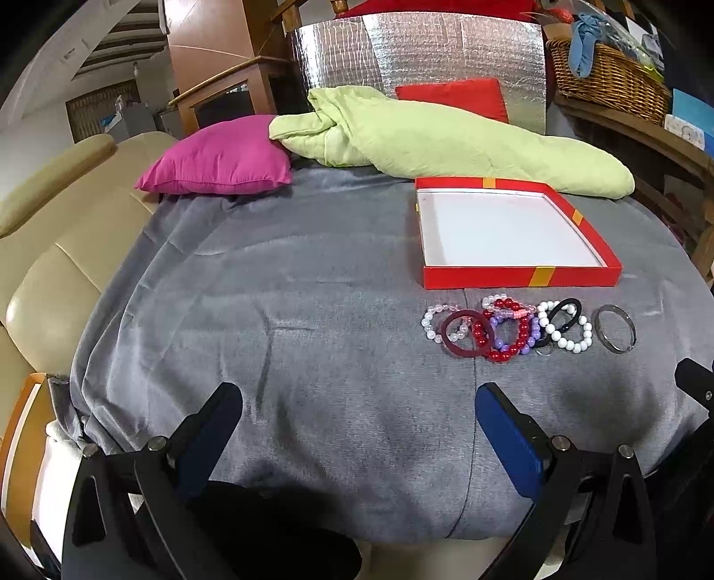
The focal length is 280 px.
camera-nearest of the shallow red box seen at 520,277 and the green quilt seen at 446,143: the shallow red box
the spot at pixel 366,83 → the green quilt seen at 446,143 length: 68.2 cm
the spot at pixel 435,101 or the spot at pixel 144,220 farther away: the spot at pixel 435,101
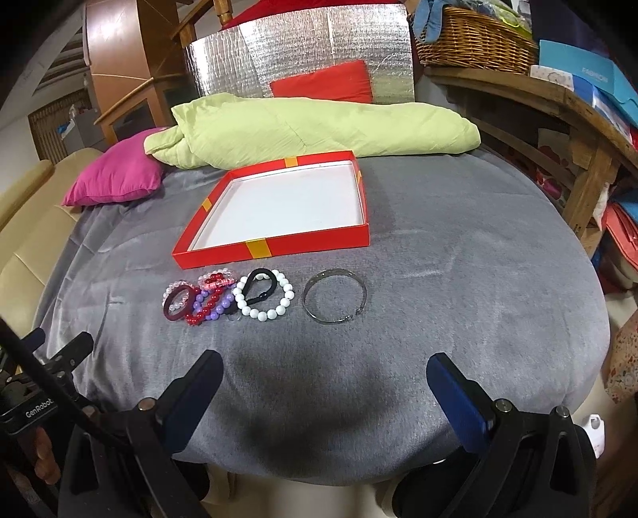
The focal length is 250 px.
camera-nearest of the shallow red box seen at 279,249 and the spot at pixel 318,467: the spot at pixel 318,467
the spot at pixel 169,240 → the green quilt seen at 311,128 length: 37.1 cm
the spot at pixel 148,301 or the green quilt seen at 311,128 farther away: the green quilt seen at 311,128
